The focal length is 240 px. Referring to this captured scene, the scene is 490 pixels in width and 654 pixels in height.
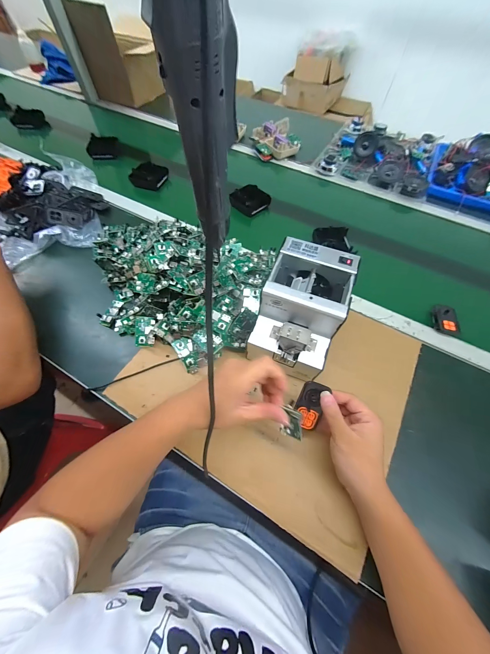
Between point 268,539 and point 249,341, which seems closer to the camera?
point 249,341

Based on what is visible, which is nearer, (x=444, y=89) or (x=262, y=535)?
(x=262, y=535)

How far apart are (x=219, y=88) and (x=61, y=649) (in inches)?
15.64

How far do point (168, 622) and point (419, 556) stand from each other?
0.844ft

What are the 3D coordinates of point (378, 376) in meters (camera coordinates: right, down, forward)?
(0.241, 0.090, 0.429)

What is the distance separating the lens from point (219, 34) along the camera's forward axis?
121 mm

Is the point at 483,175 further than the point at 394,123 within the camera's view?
No

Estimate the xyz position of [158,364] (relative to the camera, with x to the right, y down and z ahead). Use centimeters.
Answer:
(-15.8, 6.9, 43.3)

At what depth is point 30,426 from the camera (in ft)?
1.80

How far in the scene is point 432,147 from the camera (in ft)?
2.65

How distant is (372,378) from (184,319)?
1.170ft

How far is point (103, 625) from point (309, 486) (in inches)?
10.04

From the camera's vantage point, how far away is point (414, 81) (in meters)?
1.65

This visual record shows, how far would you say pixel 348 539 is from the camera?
1.038 ft

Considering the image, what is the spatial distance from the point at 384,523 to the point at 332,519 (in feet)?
0.25

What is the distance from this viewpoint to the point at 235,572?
31.0 cm

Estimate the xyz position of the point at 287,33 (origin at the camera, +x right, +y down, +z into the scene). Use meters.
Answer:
(0.326, -2.279, 1.841)

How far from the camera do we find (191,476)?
478mm

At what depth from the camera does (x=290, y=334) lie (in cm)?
35.4

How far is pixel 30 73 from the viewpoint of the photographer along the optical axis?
1.10m

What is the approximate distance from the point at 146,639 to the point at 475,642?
30.4 cm

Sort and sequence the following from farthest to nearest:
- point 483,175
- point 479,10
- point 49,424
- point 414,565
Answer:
point 479,10, point 483,175, point 49,424, point 414,565

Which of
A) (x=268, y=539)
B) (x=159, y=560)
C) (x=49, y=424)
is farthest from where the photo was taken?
(x=49, y=424)
